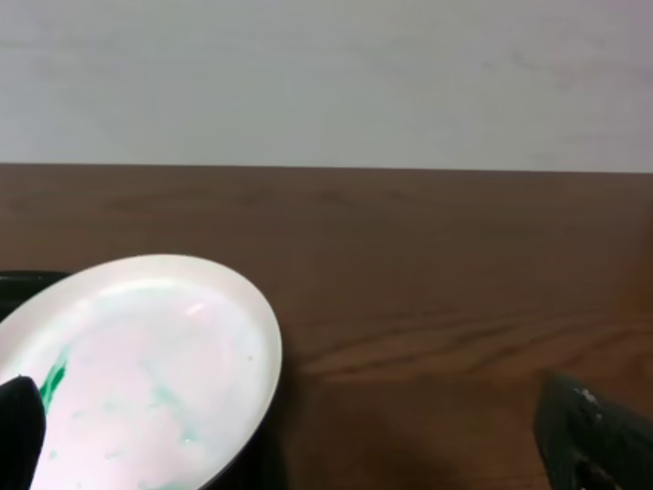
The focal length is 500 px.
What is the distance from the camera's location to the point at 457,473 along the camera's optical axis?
27.4cm

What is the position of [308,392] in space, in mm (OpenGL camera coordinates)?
(-12, -91, -311)

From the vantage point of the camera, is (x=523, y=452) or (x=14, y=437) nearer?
(x=14, y=437)

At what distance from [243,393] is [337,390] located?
7.3 cm

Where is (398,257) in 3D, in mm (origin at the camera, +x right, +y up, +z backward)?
(63, -11, -452)

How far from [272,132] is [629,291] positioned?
0.38 m

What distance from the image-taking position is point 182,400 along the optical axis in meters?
0.27

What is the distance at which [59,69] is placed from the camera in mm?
505

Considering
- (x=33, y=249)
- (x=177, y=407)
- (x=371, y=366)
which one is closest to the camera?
(x=177, y=407)

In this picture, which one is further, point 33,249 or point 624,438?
point 33,249

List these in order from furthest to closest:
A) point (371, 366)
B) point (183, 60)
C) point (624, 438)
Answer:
point (183, 60) > point (371, 366) > point (624, 438)

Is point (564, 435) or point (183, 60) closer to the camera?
point (564, 435)

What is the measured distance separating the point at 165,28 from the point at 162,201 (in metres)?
0.18

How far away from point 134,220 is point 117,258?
6.5cm

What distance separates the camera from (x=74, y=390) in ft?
0.90

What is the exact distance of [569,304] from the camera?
0.41 metres

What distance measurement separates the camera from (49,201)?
0.48 meters

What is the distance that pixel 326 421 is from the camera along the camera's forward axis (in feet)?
0.96

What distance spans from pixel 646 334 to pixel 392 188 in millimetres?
274

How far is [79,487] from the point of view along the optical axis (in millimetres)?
229

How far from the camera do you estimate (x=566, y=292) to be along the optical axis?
426mm

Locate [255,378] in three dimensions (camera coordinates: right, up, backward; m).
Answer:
(-0.038, -0.071, -0.264)

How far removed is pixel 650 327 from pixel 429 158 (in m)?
0.29
